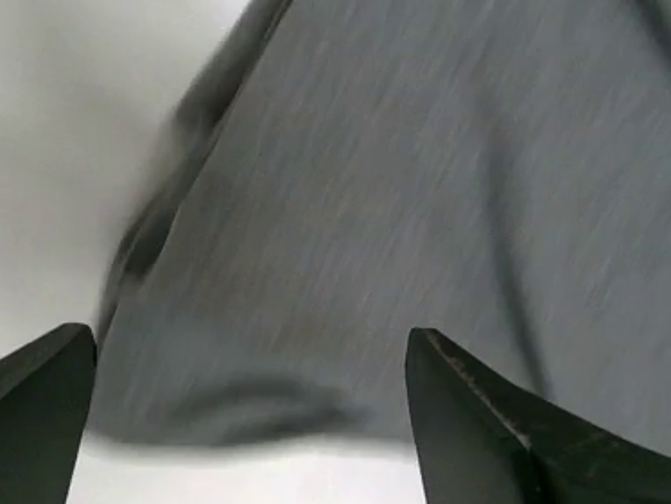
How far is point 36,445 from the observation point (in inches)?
4.47

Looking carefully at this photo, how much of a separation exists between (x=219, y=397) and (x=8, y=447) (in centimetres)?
18.3

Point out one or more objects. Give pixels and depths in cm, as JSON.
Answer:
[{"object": "grey cloth", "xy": [519, 149], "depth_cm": 24.9}]

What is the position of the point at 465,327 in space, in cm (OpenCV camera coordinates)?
(5.2, 3.0, 29.0)

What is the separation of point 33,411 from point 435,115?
16.8 centimetres

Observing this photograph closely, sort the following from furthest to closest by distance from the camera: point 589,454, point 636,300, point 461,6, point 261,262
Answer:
point 636,300 → point 261,262 → point 461,6 → point 589,454

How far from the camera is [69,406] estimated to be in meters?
0.131

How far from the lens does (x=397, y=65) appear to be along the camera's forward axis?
22.7cm

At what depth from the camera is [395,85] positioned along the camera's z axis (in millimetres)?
230

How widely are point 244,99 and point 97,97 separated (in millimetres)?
46

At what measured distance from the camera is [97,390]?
0.880 ft

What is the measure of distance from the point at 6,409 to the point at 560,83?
0.202 m

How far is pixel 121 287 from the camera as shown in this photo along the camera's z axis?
24.8cm

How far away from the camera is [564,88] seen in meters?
0.241

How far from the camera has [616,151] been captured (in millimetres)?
258

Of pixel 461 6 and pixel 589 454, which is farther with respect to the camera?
pixel 461 6

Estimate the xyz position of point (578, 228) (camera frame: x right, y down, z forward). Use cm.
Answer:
(9.1, -0.9, 27.2)

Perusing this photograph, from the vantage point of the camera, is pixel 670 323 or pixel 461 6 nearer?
pixel 461 6
